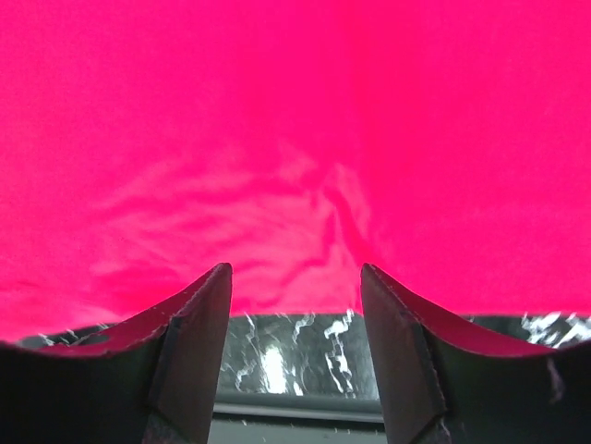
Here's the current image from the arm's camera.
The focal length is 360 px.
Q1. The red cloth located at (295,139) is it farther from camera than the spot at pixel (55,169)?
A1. No.

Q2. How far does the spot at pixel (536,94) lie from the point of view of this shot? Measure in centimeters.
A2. Depth: 22.8 cm.

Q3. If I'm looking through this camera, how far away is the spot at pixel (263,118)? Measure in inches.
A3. 10.3 in.

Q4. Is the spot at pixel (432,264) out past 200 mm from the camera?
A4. Yes.

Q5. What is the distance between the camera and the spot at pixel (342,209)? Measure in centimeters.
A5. Maybe 27.5 cm.

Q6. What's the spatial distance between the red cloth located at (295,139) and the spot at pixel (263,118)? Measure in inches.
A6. Estimated: 1.1 in.

